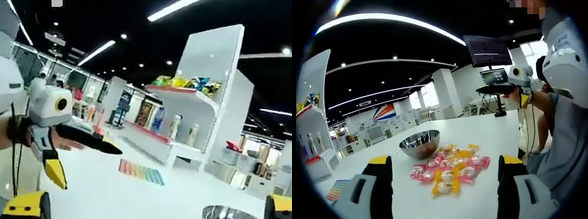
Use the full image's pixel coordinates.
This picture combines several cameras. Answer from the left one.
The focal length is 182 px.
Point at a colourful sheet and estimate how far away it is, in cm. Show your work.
Pixel: (141, 172)
Edges: (119, 164), (164, 179)
Size in the image = sqrt((164 - 119)**2 + (179 - 164)**2) = 47 px
Real size ~ 22.7 cm
Depth = focal length * real size / size in the image = 182 * 22.7 / 47 = 87.9 cm
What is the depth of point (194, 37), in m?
1.907
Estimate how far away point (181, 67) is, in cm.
189.8
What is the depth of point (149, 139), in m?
1.336
